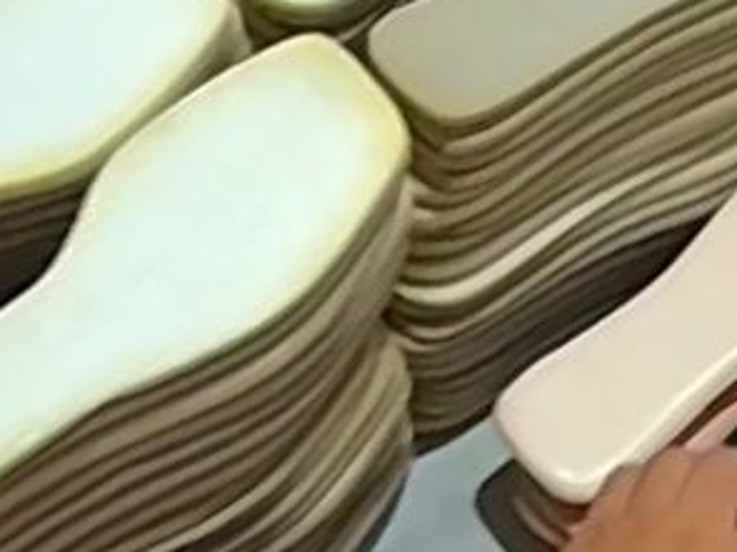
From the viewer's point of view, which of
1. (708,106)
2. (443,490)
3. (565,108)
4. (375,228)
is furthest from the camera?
(443,490)

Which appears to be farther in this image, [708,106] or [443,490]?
[443,490]

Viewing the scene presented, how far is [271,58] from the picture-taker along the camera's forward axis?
518 mm

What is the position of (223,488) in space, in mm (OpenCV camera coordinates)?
(-51, 75, 536)

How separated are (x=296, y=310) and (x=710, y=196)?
254mm

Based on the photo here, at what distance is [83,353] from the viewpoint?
0.45 m

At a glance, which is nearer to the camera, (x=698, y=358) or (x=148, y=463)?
(x=148, y=463)

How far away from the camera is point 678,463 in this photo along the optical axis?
0.56 metres

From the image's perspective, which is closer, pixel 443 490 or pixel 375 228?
pixel 375 228

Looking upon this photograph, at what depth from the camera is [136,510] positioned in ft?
1.69

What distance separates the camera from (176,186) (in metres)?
0.48

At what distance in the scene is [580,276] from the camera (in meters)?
0.66

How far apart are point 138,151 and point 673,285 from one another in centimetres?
26.2

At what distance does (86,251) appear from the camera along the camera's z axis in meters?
0.47

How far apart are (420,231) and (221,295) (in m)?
0.13

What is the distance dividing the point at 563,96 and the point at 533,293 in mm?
117

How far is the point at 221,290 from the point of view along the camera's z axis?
45.9 centimetres

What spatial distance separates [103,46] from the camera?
0.50 metres

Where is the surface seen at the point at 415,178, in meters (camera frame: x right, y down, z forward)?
(0.017, -0.035, 0.534)

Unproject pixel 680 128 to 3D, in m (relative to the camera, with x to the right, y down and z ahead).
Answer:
(0.128, -0.061, 0.622)

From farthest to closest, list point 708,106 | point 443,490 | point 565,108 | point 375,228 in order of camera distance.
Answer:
point 443,490
point 708,106
point 565,108
point 375,228

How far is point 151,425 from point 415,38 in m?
0.17

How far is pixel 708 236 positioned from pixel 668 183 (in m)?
0.03
